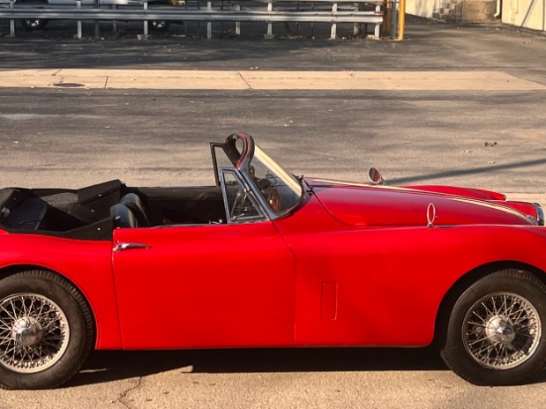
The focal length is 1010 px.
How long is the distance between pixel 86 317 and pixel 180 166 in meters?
6.61

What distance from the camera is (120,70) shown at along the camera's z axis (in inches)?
856

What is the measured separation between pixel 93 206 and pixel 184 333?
131 centimetres

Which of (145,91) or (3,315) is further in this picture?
(145,91)

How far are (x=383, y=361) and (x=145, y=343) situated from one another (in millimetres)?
1458

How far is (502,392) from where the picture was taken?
5.43m

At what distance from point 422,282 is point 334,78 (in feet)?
53.3

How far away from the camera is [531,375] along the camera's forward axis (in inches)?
215

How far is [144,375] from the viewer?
5606 millimetres

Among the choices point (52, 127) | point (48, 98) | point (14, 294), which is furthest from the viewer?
point (48, 98)

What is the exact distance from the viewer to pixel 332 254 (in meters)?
5.27

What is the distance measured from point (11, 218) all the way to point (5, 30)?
27.5 metres

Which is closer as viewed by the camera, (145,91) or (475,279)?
(475,279)

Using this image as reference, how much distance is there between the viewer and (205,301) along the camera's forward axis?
17.2 ft

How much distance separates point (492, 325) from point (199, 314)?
5.09ft

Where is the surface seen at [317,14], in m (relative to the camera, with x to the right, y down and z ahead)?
(1.34, -5.65, 30.09)

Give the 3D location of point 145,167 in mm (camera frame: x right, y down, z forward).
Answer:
(-1460, -421, 11576)

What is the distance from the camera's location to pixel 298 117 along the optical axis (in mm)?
15811

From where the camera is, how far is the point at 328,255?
5.27 metres

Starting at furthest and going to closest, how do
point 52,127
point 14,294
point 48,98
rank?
point 48,98, point 52,127, point 14,294

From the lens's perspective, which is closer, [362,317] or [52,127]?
[362,317]

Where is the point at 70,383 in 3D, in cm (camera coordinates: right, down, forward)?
(-109, 96, 539)

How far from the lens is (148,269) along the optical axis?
520cm
